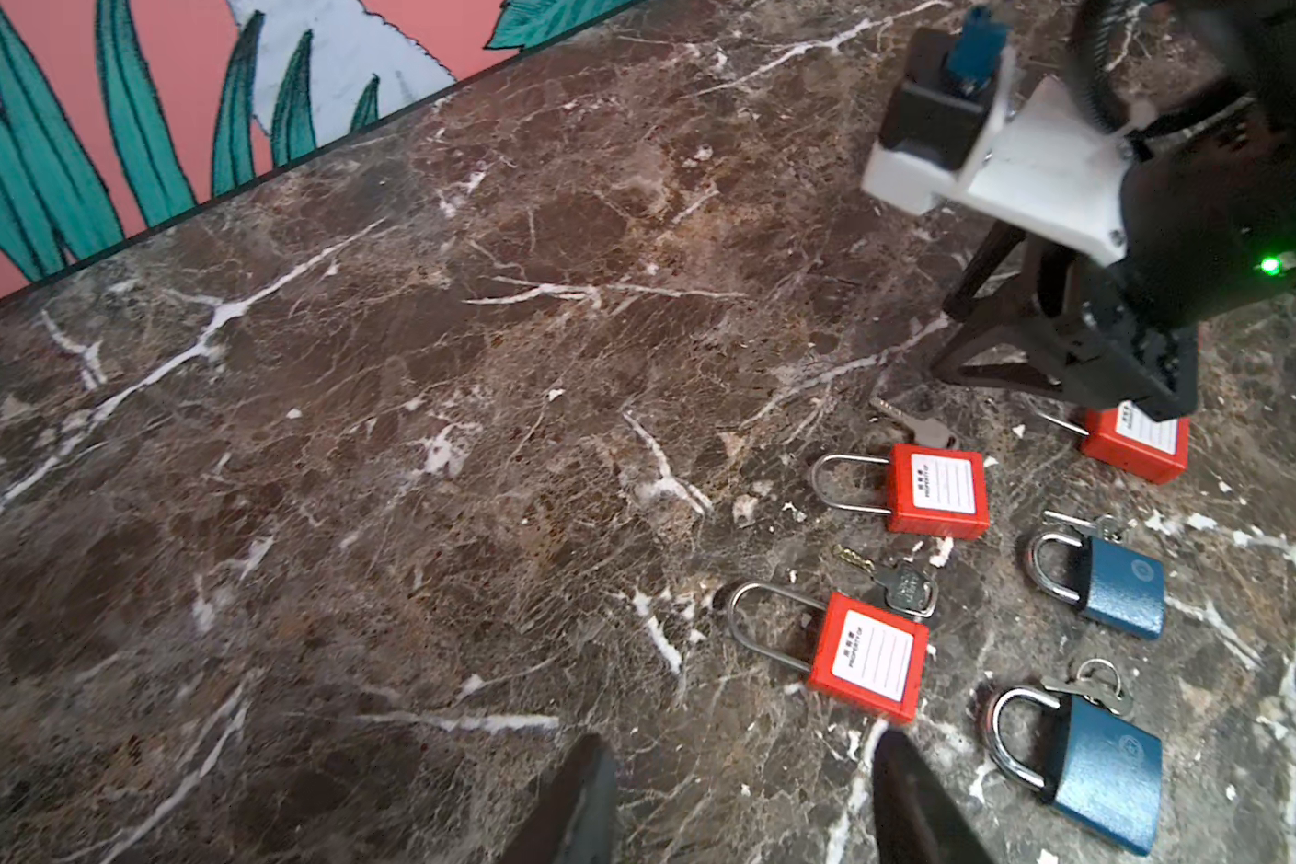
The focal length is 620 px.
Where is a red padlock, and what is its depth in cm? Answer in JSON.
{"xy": [936, 492], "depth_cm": 30.7}
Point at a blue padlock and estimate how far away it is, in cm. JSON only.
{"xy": [1096, 780], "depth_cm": 25.3}
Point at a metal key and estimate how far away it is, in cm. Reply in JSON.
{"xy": [906, 584], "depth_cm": 30.3}
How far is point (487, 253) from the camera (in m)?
0.392
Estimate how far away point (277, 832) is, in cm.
24.3
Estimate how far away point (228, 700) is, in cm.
26.4
